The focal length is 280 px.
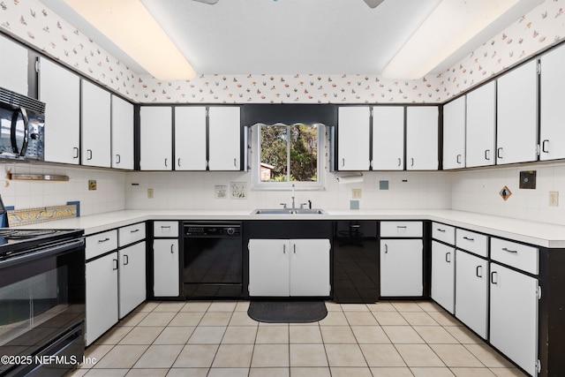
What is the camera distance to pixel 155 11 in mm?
2154

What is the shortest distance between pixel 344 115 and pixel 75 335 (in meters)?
3.04

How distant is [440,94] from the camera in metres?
3.29

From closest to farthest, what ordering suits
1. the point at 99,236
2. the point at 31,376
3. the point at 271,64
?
1. the point at 31,376
2. the point at 99,236
3. the point at 271,64

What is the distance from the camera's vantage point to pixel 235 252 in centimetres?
289

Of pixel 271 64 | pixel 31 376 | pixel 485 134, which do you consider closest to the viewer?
pixel 31 376

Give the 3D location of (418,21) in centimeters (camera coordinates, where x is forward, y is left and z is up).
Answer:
(229, -109, 135)

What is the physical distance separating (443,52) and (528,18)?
1.86ft

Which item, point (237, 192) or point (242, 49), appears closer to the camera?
point (242, 49)

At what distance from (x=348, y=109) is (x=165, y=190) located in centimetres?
238

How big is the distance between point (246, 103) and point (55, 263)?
2.30 m

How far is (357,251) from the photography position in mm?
2885

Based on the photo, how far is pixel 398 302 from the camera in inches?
115

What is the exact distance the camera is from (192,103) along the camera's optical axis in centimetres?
319

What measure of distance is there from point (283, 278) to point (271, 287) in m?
0.15

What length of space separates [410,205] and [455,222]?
1.08 m

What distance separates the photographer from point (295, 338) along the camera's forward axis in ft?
7.34

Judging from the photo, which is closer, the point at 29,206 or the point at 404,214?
the point at 29,206

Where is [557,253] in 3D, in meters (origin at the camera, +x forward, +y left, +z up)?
(1.58, -1.53, -0.36)

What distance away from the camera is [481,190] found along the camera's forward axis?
9.70ft

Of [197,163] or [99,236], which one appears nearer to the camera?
[99,236]

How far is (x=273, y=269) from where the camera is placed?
2893 millimetres

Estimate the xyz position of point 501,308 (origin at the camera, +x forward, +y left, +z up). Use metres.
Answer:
(1.89, -1.46, -0.80)
